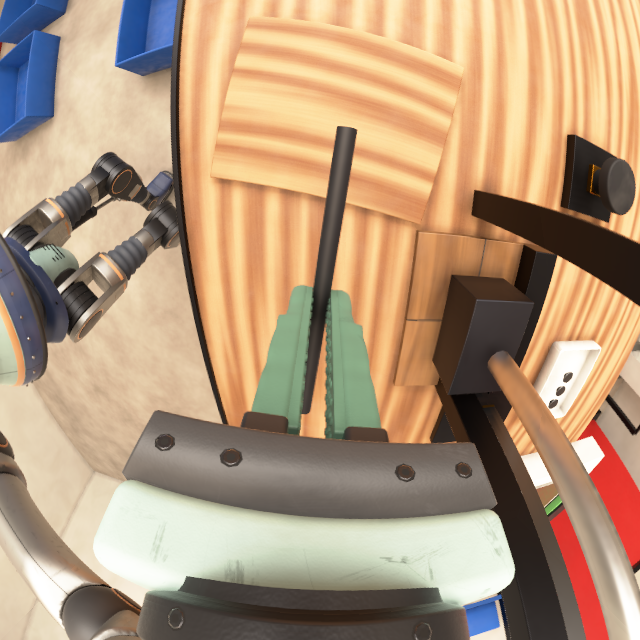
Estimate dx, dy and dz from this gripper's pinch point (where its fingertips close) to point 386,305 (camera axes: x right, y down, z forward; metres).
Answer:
(0.104, -0.012, 0.281)

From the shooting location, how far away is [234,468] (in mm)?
51

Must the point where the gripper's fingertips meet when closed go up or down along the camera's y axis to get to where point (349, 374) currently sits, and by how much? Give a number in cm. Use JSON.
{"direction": "down", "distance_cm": 3.0}

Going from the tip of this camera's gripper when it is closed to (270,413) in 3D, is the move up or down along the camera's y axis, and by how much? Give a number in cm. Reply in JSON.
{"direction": "down", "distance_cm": 3.7}

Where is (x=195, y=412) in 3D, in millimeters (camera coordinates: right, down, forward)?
(-838, 623, 1774)

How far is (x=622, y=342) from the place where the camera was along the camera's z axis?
1.556ft

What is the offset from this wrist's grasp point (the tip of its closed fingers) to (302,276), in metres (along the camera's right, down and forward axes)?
(-0.026, -0.054, 0.261)

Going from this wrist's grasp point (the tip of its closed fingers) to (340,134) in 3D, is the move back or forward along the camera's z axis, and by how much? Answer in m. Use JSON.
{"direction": "back", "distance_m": 0.052}

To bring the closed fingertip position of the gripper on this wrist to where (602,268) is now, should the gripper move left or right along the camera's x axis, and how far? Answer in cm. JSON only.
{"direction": "right", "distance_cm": 21.6}

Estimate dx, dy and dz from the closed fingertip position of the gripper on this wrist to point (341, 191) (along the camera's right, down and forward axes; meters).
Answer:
(0.010, -0.050, -0.039)

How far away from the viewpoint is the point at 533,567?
17.6cm

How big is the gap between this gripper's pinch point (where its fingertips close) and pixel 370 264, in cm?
26.9

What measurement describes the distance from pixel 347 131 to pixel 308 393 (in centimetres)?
15.7

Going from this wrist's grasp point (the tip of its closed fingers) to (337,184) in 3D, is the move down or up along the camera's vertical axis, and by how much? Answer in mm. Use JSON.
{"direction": "up", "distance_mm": 53}

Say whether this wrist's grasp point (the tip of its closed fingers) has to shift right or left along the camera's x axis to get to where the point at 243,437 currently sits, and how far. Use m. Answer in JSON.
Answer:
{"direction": "left", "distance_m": 0.017}

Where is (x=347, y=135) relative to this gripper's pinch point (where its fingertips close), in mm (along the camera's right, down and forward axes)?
(13, -74, -53)

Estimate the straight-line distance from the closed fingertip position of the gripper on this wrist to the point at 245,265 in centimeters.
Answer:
28.6

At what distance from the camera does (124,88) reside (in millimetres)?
829
